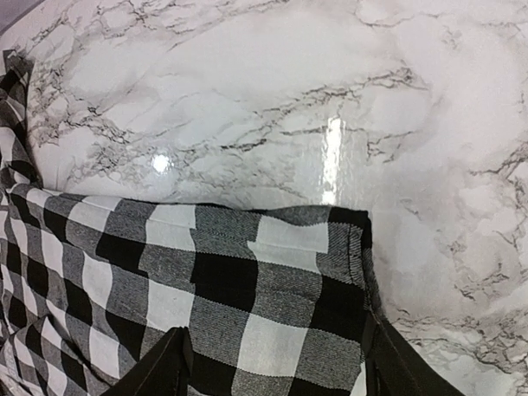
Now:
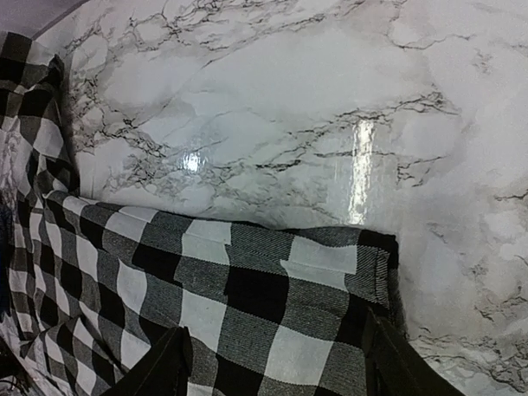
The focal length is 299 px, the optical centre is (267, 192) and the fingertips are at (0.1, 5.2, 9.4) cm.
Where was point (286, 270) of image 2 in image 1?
[255, 253]
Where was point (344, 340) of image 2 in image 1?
[319, 327]
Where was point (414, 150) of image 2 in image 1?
[383, 125]
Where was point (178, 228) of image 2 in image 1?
[142, 214]
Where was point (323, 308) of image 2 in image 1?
[295, 292]
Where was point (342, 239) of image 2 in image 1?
[311, 217]
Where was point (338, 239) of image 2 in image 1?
[308, 217]
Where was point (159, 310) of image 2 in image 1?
[125, 304]
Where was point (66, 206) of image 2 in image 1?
[29, 199]
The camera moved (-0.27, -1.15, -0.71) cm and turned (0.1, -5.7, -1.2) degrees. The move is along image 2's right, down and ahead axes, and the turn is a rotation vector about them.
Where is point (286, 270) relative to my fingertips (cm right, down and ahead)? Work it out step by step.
In image 1: (255, 253)
Lens distortion: too large to triangulate
Estimated depth ≈ 17.2 cm
Right of the camera ≈ 1.2 cm
Down from the camera ≈ 4.6 cm
From the fingertips = (right, down, depth) - fingertips = (1.2, 4.6, 17.2) - (0.1, 5.2, 9.4) = (1.1, -0.6, 7.8) cm
If I closed now, would that point be between the fingertips? no
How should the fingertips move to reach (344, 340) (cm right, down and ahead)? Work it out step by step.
In image 1: (319, 327)
Lens distortion: too large to triangulate
Estimated depth ≈ 16.2 cm
Right of the camera ≈ 4.7 cm
Down from the camera ≈ 9.0 cm
From the fingertips = (right, down, depth) - fingertips = (4.7, 9.0, 16.2) - (0.1, 5.2, 9.4) = (4.6, 3.8, 6.8) cm
If I closed now, would that point be between the fingertips? no
